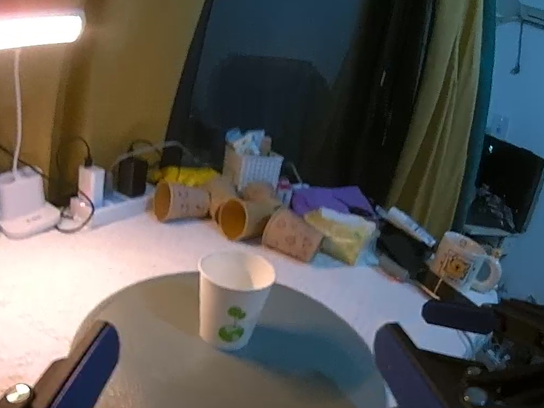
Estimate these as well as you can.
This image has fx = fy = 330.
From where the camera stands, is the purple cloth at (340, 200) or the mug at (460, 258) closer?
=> mug
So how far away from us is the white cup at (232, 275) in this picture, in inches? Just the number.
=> 13.1
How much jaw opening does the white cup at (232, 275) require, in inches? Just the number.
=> 2.4
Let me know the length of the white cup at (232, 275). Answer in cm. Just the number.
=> 9.8
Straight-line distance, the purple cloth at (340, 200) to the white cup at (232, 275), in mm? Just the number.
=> 488
